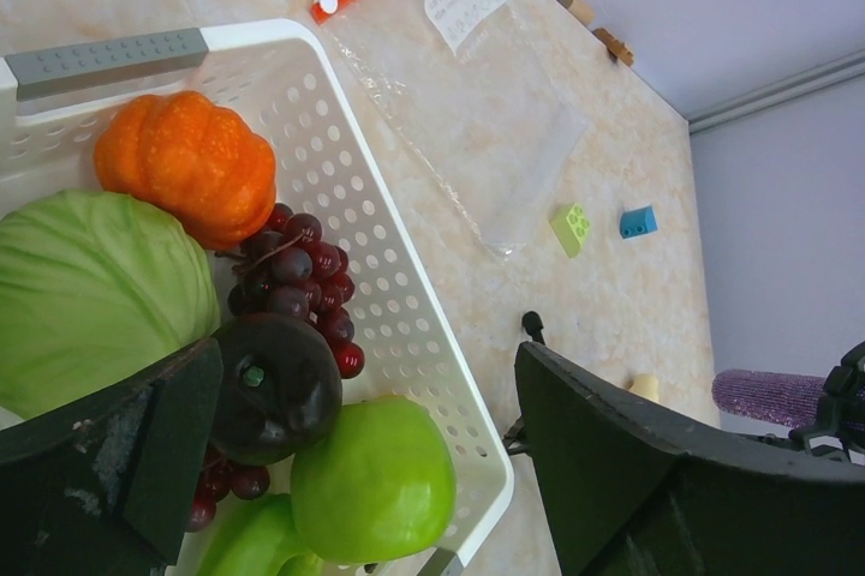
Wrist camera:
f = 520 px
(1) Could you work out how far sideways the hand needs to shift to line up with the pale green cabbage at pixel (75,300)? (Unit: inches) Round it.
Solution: 4 inches to the left
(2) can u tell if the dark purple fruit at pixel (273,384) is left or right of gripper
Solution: left
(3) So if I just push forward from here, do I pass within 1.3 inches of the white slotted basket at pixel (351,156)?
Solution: no
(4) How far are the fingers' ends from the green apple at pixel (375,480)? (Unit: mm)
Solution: 91 millimetres
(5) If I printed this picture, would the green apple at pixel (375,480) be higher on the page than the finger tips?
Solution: no
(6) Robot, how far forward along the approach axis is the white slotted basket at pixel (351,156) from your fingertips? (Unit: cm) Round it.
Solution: 15 centimetres
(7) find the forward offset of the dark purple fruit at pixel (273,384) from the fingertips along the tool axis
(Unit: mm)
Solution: 19 millimetres
